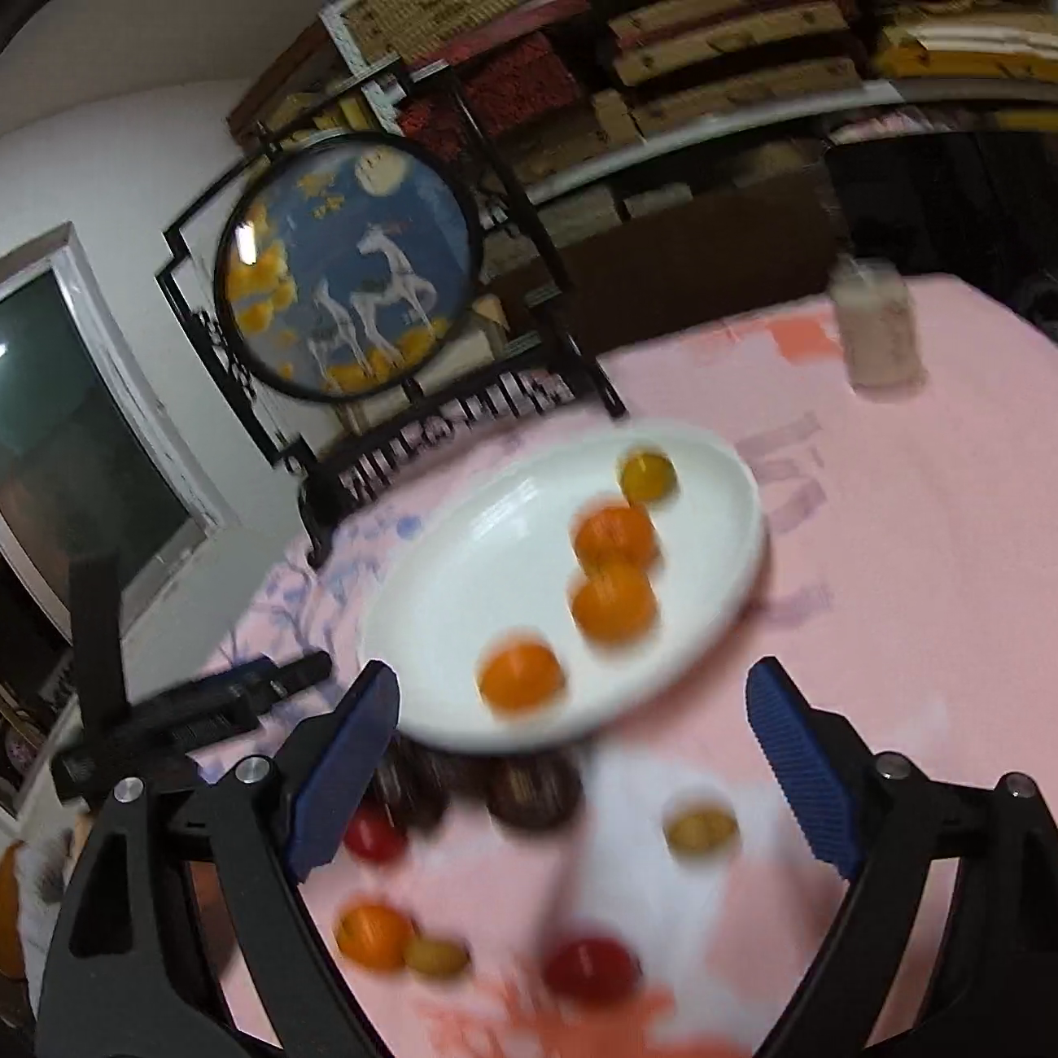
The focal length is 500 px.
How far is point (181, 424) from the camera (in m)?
1.050
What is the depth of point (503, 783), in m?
0.194
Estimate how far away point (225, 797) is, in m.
0.057
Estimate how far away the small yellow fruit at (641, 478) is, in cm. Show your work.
True size ~ 3.7 cm
Edge pixels: (619, 478), (676, 478)
Apparent size = 676 - 619 = 57 px
Distance = focal length * true size / apparent size = 500 * 3.7 / 57 = 32.5 cm
